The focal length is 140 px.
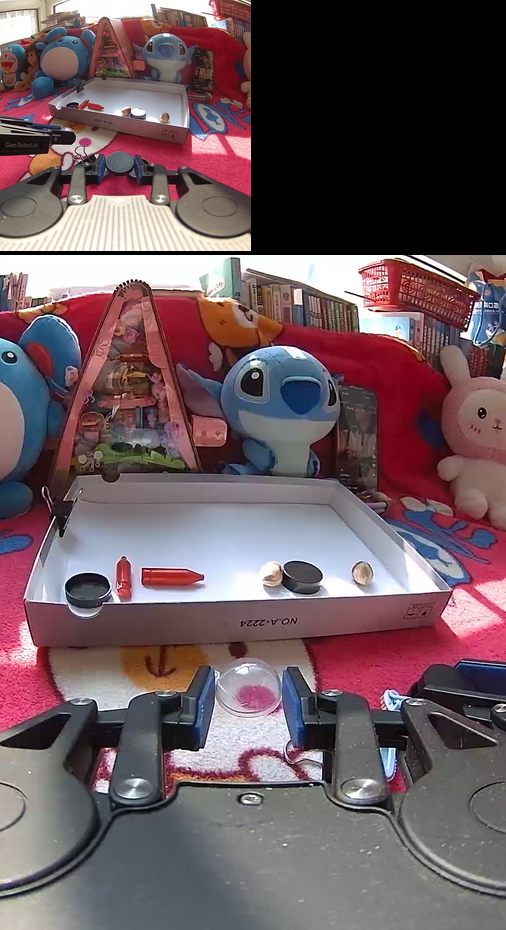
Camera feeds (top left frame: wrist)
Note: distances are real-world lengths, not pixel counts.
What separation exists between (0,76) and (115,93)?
0.677 metres

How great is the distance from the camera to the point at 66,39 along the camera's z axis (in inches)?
16.85

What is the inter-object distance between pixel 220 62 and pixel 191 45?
0.412ft

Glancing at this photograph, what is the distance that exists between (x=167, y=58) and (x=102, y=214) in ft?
1.376

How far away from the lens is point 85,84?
437 millimetres

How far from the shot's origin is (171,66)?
0.394m

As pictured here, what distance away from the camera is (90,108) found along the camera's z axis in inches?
13.59

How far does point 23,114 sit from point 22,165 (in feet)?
0.688

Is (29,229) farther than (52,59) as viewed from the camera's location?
No

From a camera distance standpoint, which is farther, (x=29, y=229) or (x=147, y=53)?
(x=147, y=53)

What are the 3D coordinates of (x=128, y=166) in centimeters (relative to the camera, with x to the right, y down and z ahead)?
(0.3, 3.8, 13.1)

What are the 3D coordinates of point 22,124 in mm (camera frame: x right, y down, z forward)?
(-157, -1, 178)

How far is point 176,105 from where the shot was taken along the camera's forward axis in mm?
351

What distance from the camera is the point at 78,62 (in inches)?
17.93

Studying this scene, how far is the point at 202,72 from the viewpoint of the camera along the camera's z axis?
0.430 m

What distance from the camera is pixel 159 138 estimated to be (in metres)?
0.246

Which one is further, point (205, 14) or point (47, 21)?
point (47, 21)

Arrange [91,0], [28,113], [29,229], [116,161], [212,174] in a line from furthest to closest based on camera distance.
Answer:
1. [91,0]
2. [28,113]
3. [212,174]
4. [116,161]
5. [29,229]

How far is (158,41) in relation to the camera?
0.365 metres

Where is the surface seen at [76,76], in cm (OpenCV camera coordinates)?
(-18.1, -18.1, 49.2)

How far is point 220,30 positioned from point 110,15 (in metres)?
0.579

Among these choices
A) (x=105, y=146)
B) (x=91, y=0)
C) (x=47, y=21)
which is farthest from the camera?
(x=91, y=0)

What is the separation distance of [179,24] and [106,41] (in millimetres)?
312
